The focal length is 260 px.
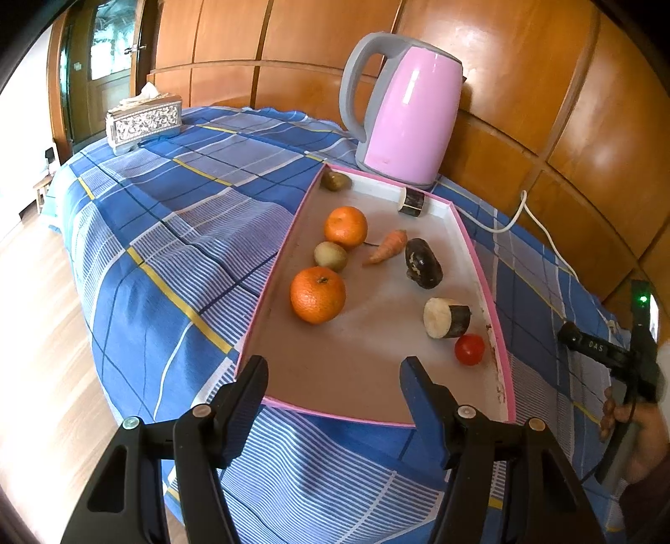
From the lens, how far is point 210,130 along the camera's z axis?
440 millimetres

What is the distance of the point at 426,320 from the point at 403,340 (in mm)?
27

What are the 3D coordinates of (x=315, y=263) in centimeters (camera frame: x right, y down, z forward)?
(-1.6, -2.5, 22.5)

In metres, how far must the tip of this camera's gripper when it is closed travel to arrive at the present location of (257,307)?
0.06

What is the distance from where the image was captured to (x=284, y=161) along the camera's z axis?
14.38 inches

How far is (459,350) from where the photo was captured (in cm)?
18.1

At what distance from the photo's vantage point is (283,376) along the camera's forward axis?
15.6 centimetres

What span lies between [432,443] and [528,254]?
1.504ft

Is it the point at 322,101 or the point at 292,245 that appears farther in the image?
the point at 322,101

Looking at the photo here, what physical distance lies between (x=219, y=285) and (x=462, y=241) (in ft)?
0.86

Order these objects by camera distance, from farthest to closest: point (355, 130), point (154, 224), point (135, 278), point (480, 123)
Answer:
1. point (480, 123)
2. point (355, 130)
3. point (154, 224)
4. point (135, 278)

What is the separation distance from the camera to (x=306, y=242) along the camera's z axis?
0.790 feet

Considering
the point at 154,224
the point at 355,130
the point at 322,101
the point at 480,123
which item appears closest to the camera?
the point at 154,224

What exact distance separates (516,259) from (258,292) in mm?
385

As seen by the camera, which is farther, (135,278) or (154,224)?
(154,224)

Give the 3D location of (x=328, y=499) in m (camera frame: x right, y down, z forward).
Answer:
(-0.003, 0.125, 0.118)

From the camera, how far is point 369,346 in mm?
183

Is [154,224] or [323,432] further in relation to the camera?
[154,224]

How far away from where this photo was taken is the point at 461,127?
0.40 metres

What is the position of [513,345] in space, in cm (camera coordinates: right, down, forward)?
(19.3, 5.7, 22.1)

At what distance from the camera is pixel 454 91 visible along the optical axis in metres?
0.26

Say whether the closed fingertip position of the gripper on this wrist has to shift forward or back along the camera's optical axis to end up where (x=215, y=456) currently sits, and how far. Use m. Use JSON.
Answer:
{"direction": "back", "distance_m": 0.074}

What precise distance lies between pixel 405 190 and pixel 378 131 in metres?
0.12

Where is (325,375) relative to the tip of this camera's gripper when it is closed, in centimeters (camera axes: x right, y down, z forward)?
(-0.5, 2.0, 3.3)

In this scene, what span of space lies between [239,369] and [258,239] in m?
0.14

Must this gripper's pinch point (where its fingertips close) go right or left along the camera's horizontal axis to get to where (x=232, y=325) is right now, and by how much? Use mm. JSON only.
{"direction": "left", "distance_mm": 71}

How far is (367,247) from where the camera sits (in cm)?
25.5
